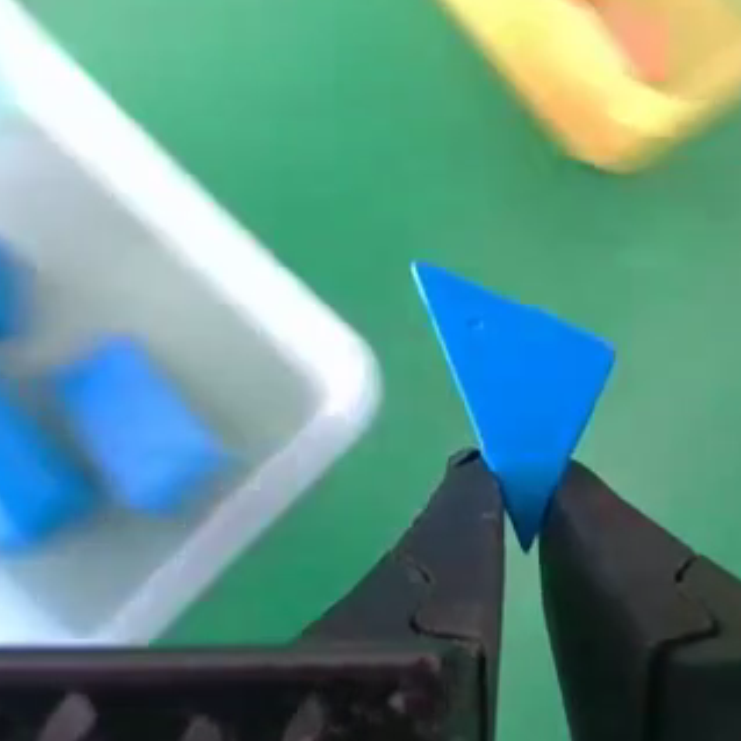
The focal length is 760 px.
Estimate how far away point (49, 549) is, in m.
0.24
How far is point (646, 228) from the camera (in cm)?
30.1
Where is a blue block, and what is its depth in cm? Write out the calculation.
Pixel: (154, 451)
Endpoints: (79, 358), (189, 494)
Apparent span = √((189 − 79)² + (494 − 358)²) = 175 px
Physical span ≈ 5.7 cm
Depth = focal length × physical span ÷ apparent span = 760 × 5.7 ÷ 175 = 24.8 cm
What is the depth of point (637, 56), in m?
0.31
